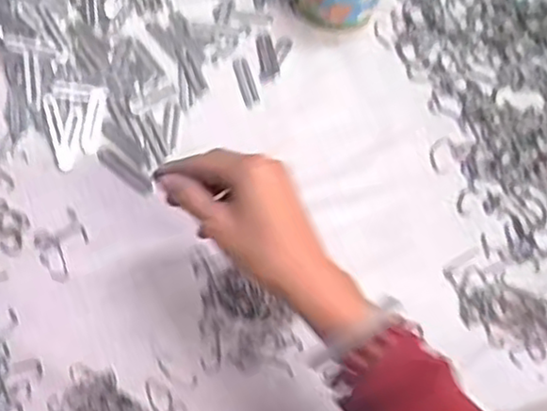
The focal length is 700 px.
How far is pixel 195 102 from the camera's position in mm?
635

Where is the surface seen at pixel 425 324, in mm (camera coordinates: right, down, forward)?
(115, 94, 578)

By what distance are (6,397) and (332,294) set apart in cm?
24.3

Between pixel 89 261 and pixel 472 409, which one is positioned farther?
pixel 89 261

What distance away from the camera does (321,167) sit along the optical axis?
0.64m

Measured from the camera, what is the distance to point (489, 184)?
64.5 centimetres

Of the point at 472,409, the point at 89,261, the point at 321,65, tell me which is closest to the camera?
the point at 472,409

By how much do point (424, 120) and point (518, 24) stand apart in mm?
165

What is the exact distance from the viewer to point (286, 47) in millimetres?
678

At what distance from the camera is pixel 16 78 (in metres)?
0.60

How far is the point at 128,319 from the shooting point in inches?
20.39

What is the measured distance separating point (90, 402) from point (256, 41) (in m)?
0.38

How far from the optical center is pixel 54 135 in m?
0.58

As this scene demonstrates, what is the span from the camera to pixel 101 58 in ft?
2.08

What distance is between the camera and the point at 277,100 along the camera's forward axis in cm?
65.4

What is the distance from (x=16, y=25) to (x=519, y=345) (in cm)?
50.8

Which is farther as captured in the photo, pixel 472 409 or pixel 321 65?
pixel 321 65

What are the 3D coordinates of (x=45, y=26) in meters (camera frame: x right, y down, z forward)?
(-0.215, -0.169, 0.633)

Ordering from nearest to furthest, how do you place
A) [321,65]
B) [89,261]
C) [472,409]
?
[472,409]
[89,261]
[321,65]

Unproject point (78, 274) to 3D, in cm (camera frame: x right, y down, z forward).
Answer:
(-15.2, 5.4, 52.5)

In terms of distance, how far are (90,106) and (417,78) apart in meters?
0.31

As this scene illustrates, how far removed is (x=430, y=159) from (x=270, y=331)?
0.23 metres
